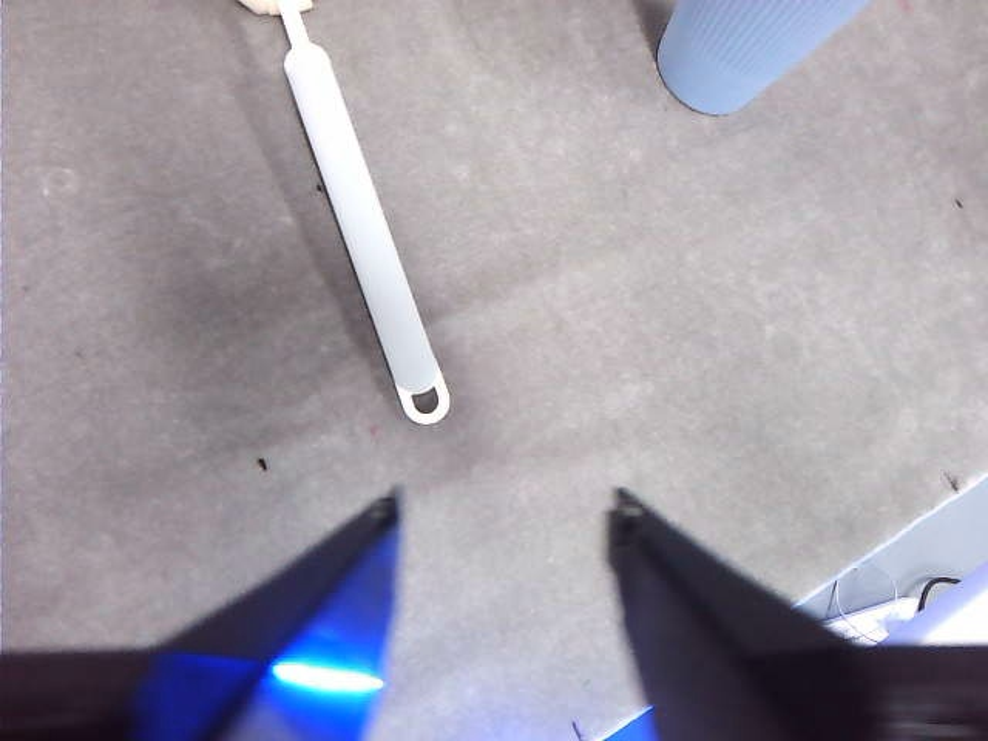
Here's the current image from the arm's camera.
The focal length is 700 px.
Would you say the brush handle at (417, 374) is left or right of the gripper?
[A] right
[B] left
B
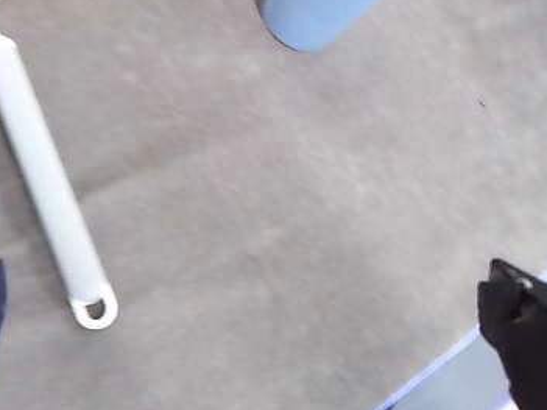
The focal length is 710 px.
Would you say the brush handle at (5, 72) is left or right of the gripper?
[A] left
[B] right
A
